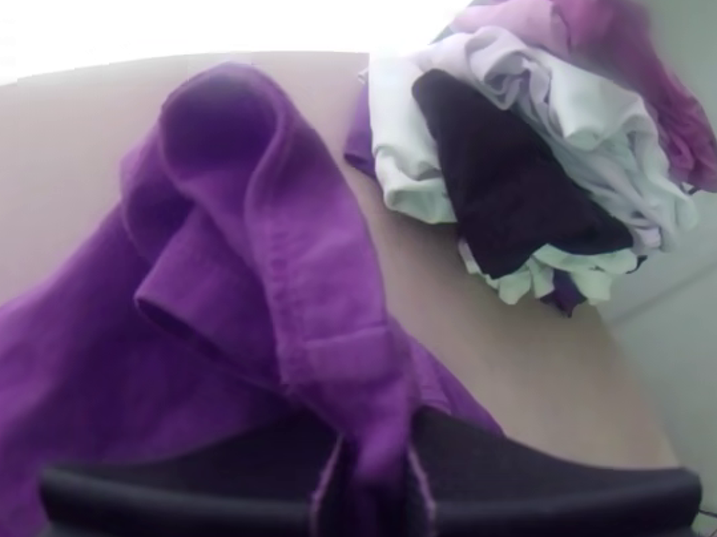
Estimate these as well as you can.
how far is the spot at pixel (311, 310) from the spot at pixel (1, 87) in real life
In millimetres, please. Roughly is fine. ~263 mm
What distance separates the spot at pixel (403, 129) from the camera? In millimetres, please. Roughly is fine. ~325 mm
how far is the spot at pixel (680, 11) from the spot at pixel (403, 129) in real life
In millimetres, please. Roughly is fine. ~1573 mm
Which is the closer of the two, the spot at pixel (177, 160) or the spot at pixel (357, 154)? The spot at pixel (177, 160)
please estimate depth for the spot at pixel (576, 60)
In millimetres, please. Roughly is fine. ~291 mm
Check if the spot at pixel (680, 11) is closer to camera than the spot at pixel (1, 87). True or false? False
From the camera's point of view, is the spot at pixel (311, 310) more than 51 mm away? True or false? True
